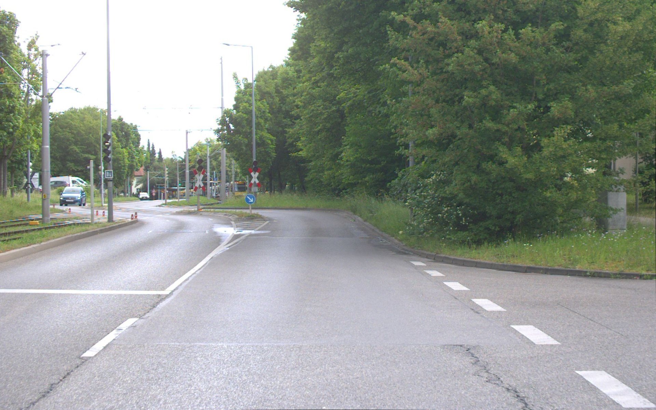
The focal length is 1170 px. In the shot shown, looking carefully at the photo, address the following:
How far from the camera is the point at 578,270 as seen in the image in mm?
20915

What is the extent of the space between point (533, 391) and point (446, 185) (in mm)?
18021

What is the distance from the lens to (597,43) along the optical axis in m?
25.0

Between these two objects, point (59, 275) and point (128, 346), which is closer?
point (128, 346)

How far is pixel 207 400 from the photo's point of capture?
8305 mm

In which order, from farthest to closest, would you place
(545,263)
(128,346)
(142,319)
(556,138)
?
(556,138), (545,263), (142,319), (128,346)

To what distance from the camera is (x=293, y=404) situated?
8.25 m

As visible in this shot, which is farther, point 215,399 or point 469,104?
point 469,104

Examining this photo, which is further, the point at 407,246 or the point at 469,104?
the point at 407,246

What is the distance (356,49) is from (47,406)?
24115mm

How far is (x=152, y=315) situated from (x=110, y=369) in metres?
4.34

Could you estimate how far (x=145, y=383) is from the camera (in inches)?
354

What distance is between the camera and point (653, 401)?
8350mm

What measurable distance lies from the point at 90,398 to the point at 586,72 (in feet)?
72.3

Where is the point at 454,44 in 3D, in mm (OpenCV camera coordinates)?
(3418, -4115, 31052)

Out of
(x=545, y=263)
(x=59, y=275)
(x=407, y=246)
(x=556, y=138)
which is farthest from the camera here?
(x=407, y=246)

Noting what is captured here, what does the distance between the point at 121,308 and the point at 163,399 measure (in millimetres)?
6465

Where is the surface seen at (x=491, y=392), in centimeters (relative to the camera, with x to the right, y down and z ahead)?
(123, 141, 867)

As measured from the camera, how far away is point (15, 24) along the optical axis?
58580 millimetres

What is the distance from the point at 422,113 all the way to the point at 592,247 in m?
8.93

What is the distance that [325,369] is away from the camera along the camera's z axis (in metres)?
9.67

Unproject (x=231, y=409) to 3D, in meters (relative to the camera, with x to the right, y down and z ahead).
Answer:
(-0.65, 1.42, 8.04)

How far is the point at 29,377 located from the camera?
927 centimetres
